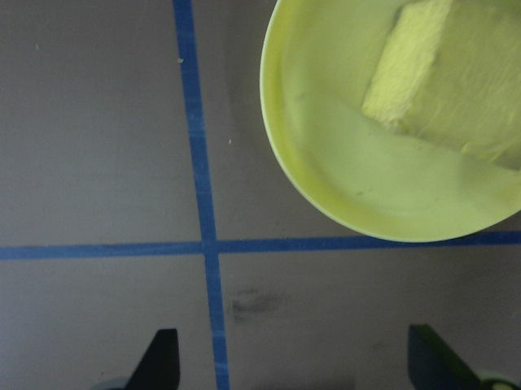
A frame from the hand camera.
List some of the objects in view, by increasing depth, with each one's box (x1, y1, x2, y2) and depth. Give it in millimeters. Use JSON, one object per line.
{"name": "yellow sponge", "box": [362, 0, 521, 169], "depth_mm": 150}
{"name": "yellow bowl", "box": [260, 0, 521, 242], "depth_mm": 207}

